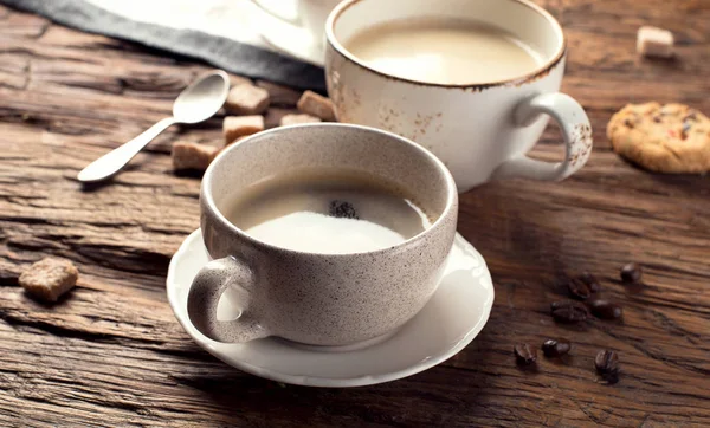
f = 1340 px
lens-to-cup rim at pixel 304,253 distance: 495 mm.
the white saucer at pixel 354,364 / pixel 387,342 distance: 21 mm.
point-to-point distance pixel 678,175–the brown sugar cube at pixel 50,278: 326 mm.
the cup rim at pixel 304,253 distance from the ceramic coffee cup at pixel 316,276: 10 mm.
the ceramic coffee cup at pixel 316,276 observed depth: 498 mm.
